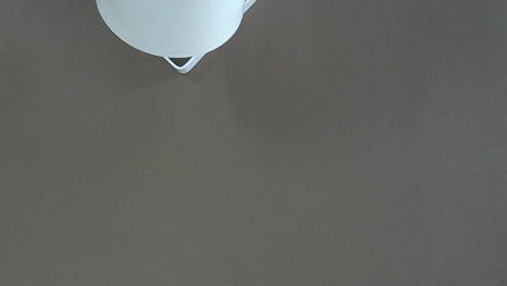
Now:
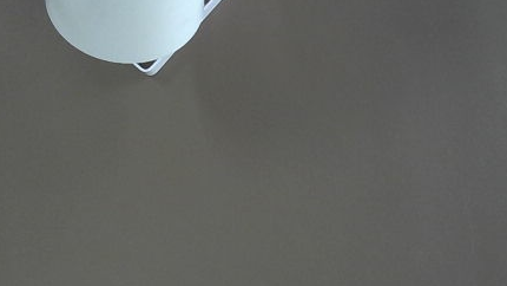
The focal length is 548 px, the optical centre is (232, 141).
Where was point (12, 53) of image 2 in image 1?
[50, 48]
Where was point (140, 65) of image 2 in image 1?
[175, 62]
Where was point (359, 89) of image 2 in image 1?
[385, 92]
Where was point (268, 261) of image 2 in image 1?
[293, 256]
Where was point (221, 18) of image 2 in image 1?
[253, 19]
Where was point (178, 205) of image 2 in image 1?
[207, 199]
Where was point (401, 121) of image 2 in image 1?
[426, 124]
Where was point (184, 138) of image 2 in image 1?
[214, 135]
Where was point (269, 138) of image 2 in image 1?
[297, 137]
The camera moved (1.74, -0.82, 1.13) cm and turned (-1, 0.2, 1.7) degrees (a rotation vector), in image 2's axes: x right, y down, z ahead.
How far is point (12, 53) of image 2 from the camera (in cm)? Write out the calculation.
Same point in image 1: (50, 48)
Lens distortion: small
Corrected for the turn = (50, 48) rotated by (1, -0.2, -1.7) degrees = (44, 44)
Disparity in x = 44 − 12 = 32 px
Pixels from centre = 44 − 232 = -188 px
Depth = (focal length × move right − pixels from centre × move ahead) ÷ disparity = (548 × 1.74 − (-188) × 1.13) ÷ 32 = (953.52 − (-212.44)) ÷ 32 = 1165.96 ÷ 32 = 36.4 cm
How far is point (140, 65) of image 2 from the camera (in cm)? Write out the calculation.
Same point in image 1: (175, 62)
Lens distortion: small
Corrected for the turn = (175, 62) rotated by (1, -0.2, -1.7) degrees = (170, 54)
Disparity in x = 170 − 140 = 30 px
Pixels from centre = 170 − 232 = -62 px
Depth = (focal length × move right − pixels from centre × move ahead) ÷ disparity = (548 × 1.74 − (-62) × 1.13) ÷ 30 = (953.52 − (-70.06)) ÷ 30 = 1023.58 ÷ 30 = 34.1 cm
